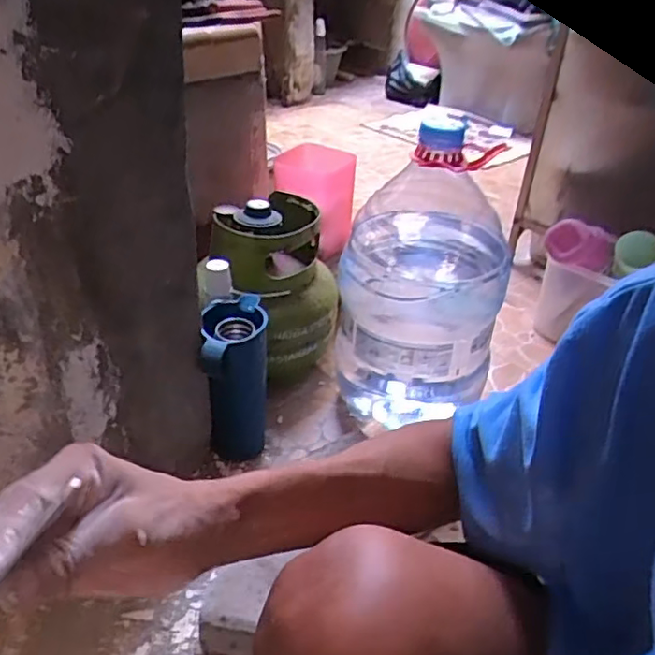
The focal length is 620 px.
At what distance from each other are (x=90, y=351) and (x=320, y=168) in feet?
1.944

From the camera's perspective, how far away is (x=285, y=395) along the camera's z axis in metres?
1.042

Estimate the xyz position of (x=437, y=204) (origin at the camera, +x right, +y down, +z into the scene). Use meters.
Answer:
(0.163, -0.183, 0.919)

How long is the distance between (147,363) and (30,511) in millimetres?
486

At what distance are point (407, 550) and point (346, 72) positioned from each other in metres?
2.663

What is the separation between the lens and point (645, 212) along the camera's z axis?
51.58 inches

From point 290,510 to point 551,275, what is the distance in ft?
3.148

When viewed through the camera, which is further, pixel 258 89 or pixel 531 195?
pixel 531 195

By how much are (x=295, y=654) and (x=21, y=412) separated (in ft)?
1.523

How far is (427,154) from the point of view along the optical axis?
0.786 m

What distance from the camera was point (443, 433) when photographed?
0.460m

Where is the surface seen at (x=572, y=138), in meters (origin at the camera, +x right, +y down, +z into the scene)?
(0.497, -0.385, 1.257)

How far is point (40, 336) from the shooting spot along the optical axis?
0.623 metres

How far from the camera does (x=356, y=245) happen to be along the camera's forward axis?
0.907 metres

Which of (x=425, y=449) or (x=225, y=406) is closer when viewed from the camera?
(x=425, y=449)

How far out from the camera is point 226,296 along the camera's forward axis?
0.882 m

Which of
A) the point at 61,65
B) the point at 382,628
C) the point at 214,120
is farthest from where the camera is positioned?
the point at 214,120

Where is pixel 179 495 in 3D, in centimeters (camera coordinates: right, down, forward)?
(-7.7, 8.7, 32.1)

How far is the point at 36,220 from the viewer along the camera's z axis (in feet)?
1.862

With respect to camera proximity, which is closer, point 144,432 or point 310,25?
point 144,432

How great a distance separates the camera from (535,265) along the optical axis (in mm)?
1436

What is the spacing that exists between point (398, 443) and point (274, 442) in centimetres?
54.6

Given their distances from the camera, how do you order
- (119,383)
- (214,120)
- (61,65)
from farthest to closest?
(214,120), (119,383), (61,65)
